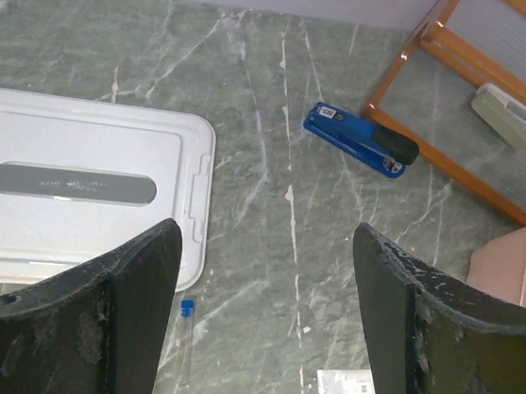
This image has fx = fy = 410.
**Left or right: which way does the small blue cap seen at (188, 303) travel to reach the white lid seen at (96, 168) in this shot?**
left

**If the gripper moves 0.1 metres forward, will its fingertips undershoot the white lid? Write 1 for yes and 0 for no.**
1

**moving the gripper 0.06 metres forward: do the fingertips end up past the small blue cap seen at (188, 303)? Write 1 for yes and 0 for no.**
0

